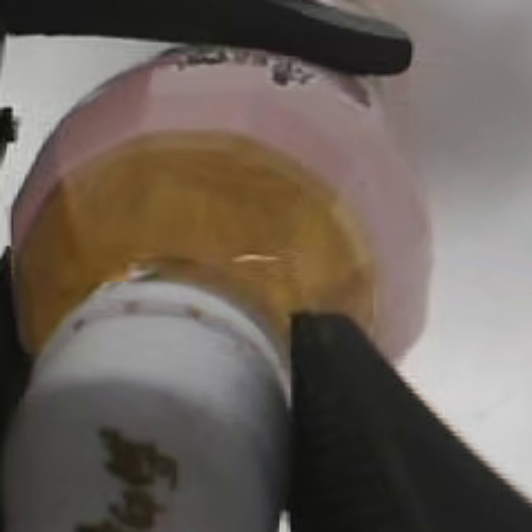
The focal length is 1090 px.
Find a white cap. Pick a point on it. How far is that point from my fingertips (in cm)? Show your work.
Where the fingertips would meet: pixel (153, 399), depth ≈ 12.1 cm
White cap: pixel (146, 450), depth ≈ 9.9 cm
Ahead = object depth − fingertip depth = 9.9 − 12.1 = -2.2 cm
Right of the fingertips ≈ 0.0 cm
Down from the fingertips ≈ 0.0 cm
Total distance = √(ahead² + right² + down²) = √((-2.2)² + 0.0² + 0.0²) = 2.2 cm
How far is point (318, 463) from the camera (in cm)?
10.4
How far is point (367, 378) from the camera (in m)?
0.100
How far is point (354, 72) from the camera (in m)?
0.174
